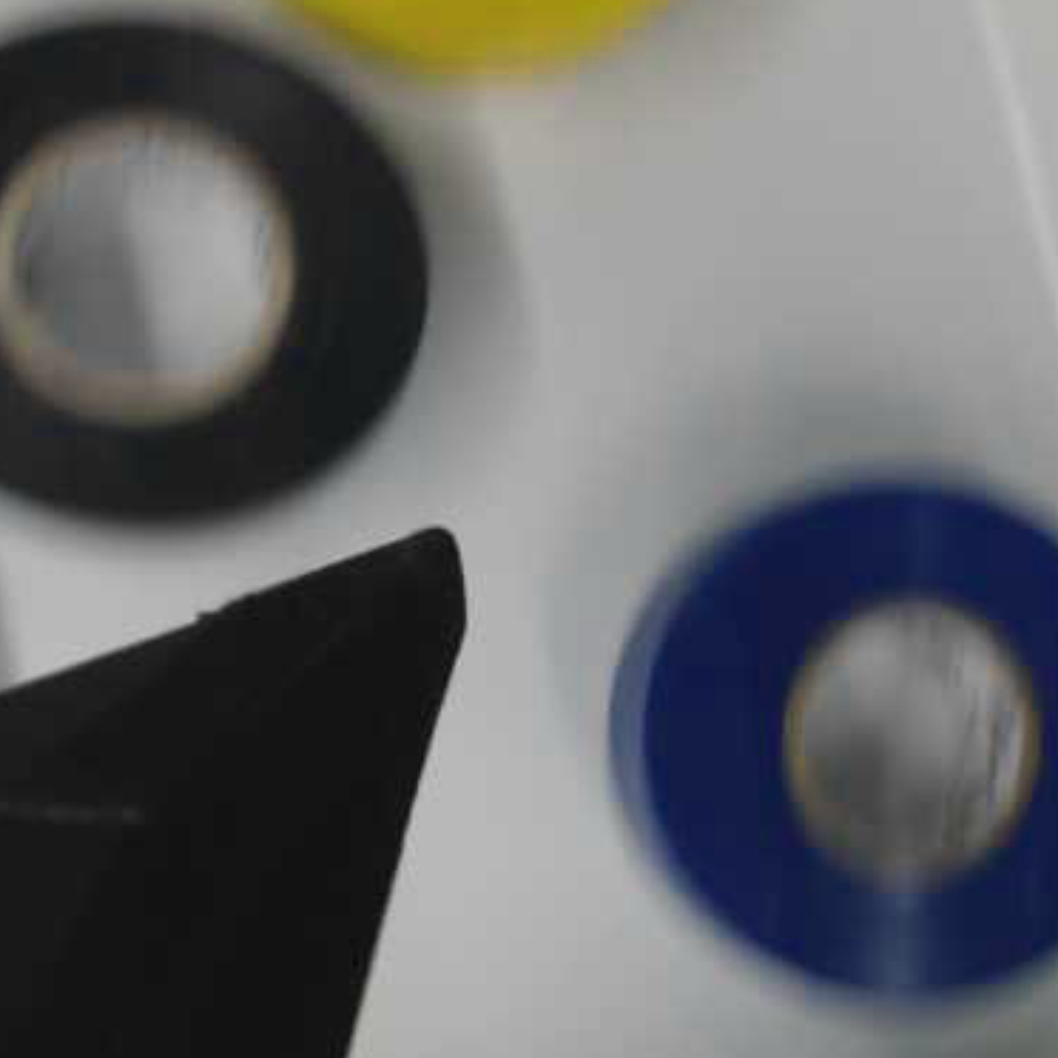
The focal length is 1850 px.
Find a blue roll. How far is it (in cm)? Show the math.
Pixel: (729, 632)
Edge pixels: (796, 501), (937, 993)
Size in pixels = sqrt((937 - 796)^2 + (993 - 501)^2) = 512 px
Physical size ≈ 6.8 cm
Distance = focal length * physical size / size in pixels = 1850 * 6.8 / 512 = 24.6 cm
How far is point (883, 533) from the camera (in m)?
0.250
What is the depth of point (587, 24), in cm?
24.7
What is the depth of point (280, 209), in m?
0.234
